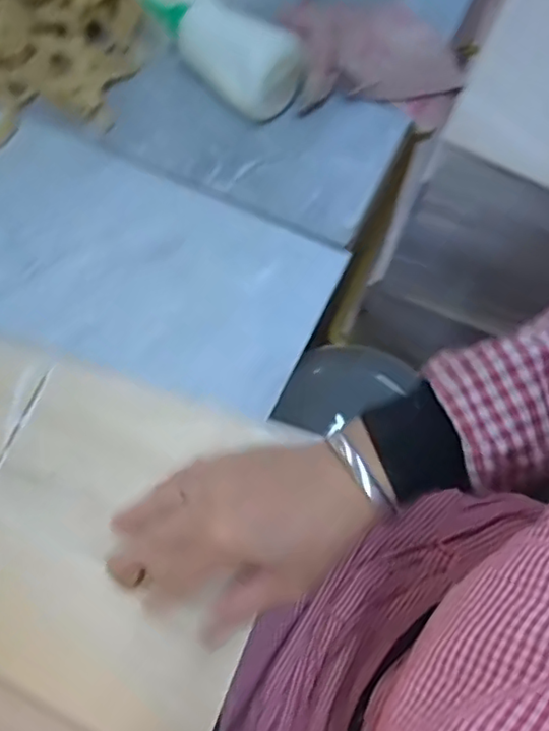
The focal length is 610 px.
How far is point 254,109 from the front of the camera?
49.1cm

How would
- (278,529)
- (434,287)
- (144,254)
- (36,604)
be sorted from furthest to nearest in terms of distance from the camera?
(434,287) → (144,254) → (36,604) → (278,529)

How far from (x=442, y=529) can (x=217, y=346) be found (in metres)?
0.235

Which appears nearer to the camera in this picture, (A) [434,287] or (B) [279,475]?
(B) [279,475]

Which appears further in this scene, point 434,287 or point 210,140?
point 434,287

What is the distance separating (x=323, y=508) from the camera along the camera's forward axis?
12.87 inches

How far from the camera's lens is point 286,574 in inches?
12.82

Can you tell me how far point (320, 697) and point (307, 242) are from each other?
1.181ft

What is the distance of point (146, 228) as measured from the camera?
0.493 meters

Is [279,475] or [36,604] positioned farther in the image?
[36,604]

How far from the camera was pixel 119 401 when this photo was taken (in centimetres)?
43.1

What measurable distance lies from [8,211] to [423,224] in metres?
0.350

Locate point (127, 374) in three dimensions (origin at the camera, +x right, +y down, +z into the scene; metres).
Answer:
(-0.110, 0.007, 0.458)

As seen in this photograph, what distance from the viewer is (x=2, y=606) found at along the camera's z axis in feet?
1.286

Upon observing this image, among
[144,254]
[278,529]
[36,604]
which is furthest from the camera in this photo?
[144,254]

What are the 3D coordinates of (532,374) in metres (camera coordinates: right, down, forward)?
(0.131, 0.005, 0.309)

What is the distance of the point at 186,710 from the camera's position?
37.5 cm

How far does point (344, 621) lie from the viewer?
1.671ft

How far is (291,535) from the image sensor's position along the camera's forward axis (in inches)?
12.84

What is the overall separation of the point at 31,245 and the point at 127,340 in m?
0.112

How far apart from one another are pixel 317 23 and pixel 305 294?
22.6 cm

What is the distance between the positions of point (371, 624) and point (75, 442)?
0.268 metres

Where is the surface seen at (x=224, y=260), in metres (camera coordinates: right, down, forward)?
(-0.040, -0.083, 0.487)
